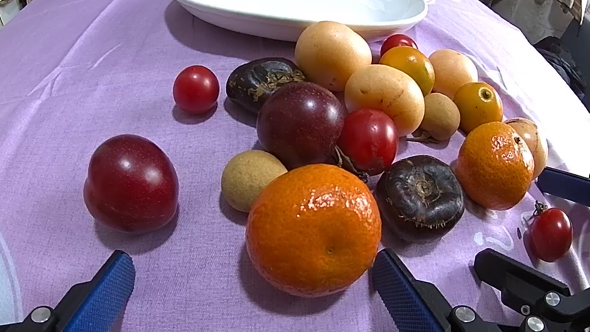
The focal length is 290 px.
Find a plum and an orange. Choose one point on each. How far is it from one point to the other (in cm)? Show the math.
Plum: pixel (131, 183), depth ≈ 9.6 cm
Orange: pixel (314, 229), depth ≈ 8.4 cm
Gap in the image plane ≈ 6.1 cm
Depth gap = 9.6 − 8.4 = 1.2 cm
Distance = √(gap in the image plane² + depth gap²) = √(6.1² + 1.2²) = 6.2 cm
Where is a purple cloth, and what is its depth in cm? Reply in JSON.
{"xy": [38, 73], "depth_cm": 21.1}
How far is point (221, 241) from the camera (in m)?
0.122
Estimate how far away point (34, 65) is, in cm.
22.2
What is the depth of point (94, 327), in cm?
7.3
